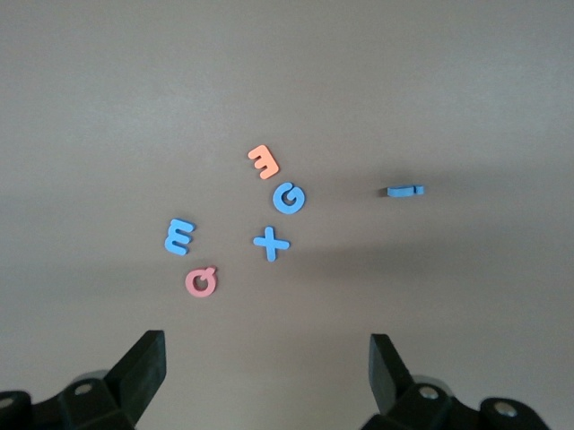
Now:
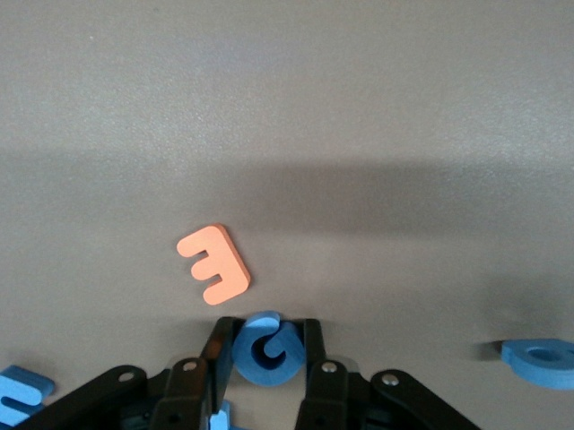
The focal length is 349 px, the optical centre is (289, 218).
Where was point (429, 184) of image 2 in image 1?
[350, 121]
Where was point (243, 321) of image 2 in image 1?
[277, 186]
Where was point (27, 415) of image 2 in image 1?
[186, 235]
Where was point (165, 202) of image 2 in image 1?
[241, 136]
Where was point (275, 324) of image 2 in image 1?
[291, 184]
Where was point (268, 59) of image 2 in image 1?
[281, 74]
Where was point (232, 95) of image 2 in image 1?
[267, 89]
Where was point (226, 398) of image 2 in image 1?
[271, 223]
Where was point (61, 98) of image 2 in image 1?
[196, 95]
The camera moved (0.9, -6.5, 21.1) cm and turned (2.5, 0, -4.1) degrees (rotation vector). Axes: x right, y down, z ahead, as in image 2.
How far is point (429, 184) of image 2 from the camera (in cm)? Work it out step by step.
Match in image 1: (350, 121)
Lens distortion: small
Corrected for the turn = (350, 121) rotated by (-2.5, 0, 4.1) degrees = (356, 142)
Shift in x = 356 - 429 = -73 px
Pixels from centre = 356 - 289 = 67 px
Depth = (focal length · move right - pixels from centre · move ahead) / shift = (349 · 0.9 - 67 · 21.1) / (-73) = (314.1 - 1413.7) / (-73) = -1099.6 / (-73) = 15.1 cm
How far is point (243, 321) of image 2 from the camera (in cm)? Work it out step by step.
Match in image 1: (277, 186)
Lens distortion: small
Corrected for the turn = (277, 186) rotated by (-2.5, 0, 4.1) degrees = (279, 201)
Shift in y = 201 - 321 = -120 px
Pixels from centre = 201 - 218 = -17 px
Depth = (focal length · move down - pixels from centre · move ahead) / shift = (349 · (-6.5) - (-17) · 21.1) / (-120) = (-2268.5 - (-358.7)) / (-120) = -1909.8 / (-120) = 15.9 cm
